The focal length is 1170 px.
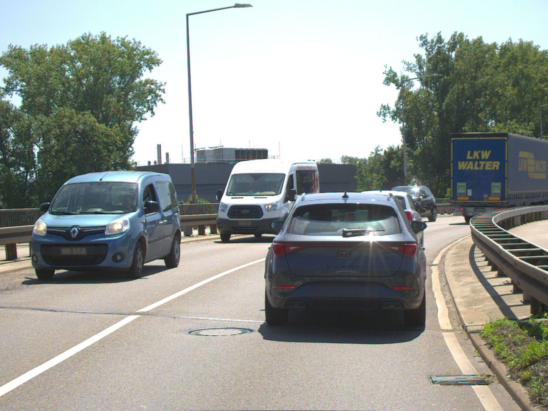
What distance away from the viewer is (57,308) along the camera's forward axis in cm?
1486

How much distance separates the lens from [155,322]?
13.4 m

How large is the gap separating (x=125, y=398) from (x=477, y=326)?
16.2ft

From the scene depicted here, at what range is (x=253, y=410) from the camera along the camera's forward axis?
26.9 ft

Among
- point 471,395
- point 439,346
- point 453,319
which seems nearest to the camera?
point 471,395

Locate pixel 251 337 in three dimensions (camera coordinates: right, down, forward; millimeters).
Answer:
(-231, 1369, 12257)

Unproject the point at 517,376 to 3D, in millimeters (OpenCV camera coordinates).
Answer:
(1886, 1322, 9115)

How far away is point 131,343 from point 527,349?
3.97 meters

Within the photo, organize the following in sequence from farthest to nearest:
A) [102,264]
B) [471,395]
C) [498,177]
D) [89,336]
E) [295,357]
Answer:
[498,177]
[102,264]
[89,336]
[295,357]
[471,395]

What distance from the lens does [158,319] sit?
1381cm

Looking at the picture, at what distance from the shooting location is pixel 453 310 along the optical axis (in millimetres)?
14185

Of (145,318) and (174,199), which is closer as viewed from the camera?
(145,318)

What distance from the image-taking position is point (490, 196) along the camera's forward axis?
51.7 meters

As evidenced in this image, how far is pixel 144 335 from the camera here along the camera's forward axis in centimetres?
1232

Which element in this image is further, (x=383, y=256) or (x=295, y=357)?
(x=383, y=256)

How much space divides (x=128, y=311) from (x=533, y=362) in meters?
6.83

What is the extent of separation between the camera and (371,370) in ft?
32.7

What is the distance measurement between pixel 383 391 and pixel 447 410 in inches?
35.3

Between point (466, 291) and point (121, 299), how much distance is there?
4749 mm

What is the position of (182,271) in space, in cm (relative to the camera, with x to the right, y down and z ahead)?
(-164, 117, 2091)

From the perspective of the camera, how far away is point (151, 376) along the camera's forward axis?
32.0ft

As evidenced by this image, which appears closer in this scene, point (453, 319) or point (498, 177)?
point (453, 319)

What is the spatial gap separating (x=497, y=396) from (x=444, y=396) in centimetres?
39
